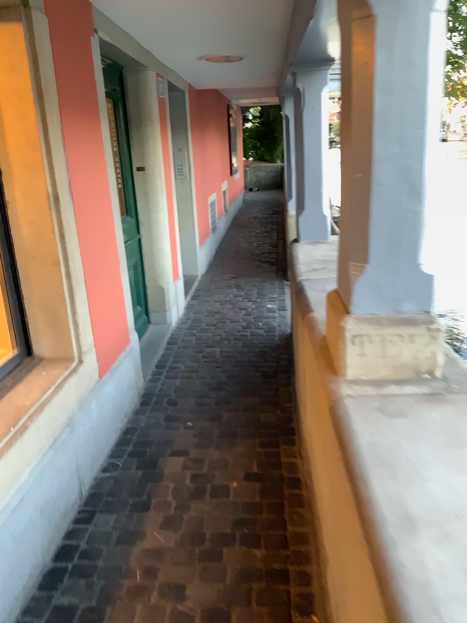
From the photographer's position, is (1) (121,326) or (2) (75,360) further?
(1) (121,326)

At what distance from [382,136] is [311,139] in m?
2.25

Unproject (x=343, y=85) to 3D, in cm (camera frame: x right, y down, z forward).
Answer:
(28, -56, 134)

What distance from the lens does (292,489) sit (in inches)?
85.4

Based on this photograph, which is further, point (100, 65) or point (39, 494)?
point (100, 65)

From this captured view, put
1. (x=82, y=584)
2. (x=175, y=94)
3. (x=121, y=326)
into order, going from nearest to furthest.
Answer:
(x=82, y=584)
(x=121, y=326)
(x=175, y=94)

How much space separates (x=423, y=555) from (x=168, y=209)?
3.86 metres

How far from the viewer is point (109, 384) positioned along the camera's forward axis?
258 centimetres

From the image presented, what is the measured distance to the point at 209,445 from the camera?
253cm

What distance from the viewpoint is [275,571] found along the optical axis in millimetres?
1743

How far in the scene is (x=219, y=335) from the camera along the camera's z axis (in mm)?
4027

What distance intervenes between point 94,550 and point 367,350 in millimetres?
1229

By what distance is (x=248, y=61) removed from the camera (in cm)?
416

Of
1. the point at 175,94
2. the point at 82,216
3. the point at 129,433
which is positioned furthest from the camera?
the point at 175,94

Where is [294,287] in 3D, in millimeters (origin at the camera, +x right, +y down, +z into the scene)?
(306, -86, 2566)

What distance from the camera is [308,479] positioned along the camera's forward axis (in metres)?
1.71

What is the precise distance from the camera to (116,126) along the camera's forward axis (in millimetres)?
3742

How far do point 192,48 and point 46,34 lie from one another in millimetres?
1874

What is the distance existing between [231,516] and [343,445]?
0.98 meters

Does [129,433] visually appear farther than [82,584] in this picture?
Yes

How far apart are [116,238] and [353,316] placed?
5.78ft

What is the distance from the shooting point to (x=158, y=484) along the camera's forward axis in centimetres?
224

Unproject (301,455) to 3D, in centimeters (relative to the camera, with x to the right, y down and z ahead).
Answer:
(24, 52, 179)
